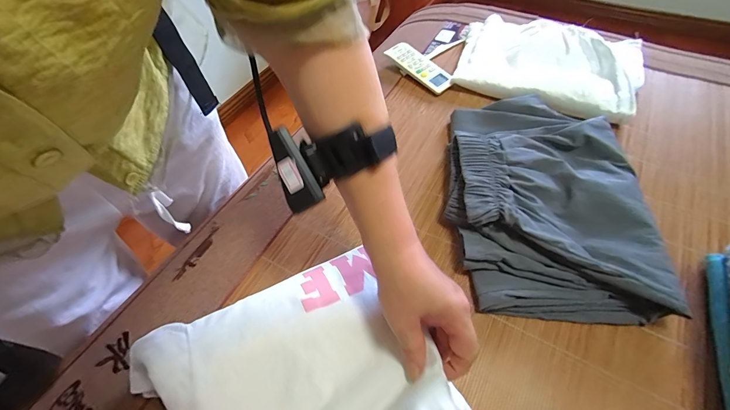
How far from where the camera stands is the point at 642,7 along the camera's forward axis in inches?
62.75

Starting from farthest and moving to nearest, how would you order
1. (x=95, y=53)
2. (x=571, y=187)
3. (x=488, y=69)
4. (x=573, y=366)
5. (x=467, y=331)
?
(x=488, y=69)
(x=571, y=187)
(x=573, y=366)
(x=467, y=331)
(x=95, y=53)

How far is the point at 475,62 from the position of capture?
1.918 feet

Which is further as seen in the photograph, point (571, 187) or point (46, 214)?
point (571, 187)

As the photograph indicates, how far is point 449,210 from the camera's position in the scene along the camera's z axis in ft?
1.32

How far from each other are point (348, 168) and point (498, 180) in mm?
218

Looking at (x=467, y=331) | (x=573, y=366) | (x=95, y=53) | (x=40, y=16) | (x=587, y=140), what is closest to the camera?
(x=40, y=16)

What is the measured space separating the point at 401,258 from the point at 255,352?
0.14m

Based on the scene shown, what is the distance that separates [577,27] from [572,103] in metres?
0.18

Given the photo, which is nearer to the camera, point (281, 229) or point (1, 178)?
point (1, 178)

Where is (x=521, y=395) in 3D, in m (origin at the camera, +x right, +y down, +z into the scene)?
(0.146, 0.177, 0.316)

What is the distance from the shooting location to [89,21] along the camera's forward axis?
0.16m

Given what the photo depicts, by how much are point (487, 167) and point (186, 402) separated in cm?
37.7

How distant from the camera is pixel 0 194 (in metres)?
0.18

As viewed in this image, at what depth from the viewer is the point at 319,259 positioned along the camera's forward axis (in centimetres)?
40.0

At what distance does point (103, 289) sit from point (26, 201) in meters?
0.26

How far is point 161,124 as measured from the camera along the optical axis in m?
0.34

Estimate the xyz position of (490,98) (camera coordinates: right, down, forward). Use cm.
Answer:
(19.9, -16.8, 53.7)

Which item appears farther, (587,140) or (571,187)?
(587,140)

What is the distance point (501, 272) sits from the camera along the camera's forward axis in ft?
1.19

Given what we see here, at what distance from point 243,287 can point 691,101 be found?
2.311 feet

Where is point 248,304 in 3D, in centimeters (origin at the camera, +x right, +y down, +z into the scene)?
(-11.0, 9.4, 32.0)

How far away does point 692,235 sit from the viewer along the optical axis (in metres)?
0.39
